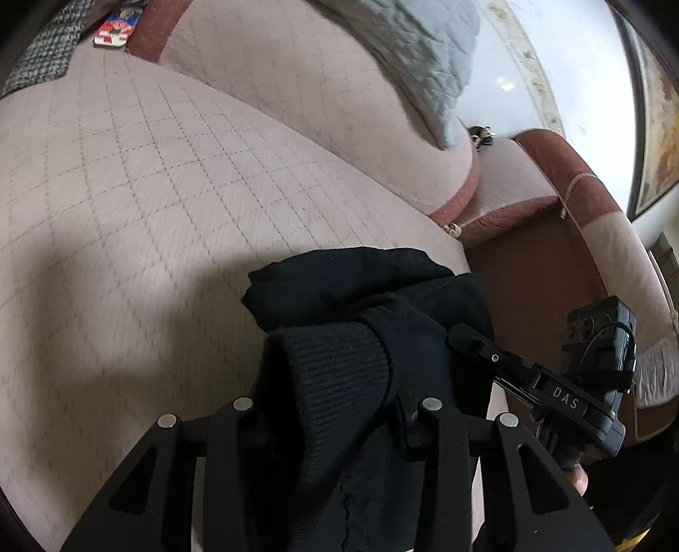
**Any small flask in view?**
no

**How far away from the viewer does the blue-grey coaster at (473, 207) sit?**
I can't tell, because I don't see any blue-grey coaster.

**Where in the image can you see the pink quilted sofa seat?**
(149, 191)

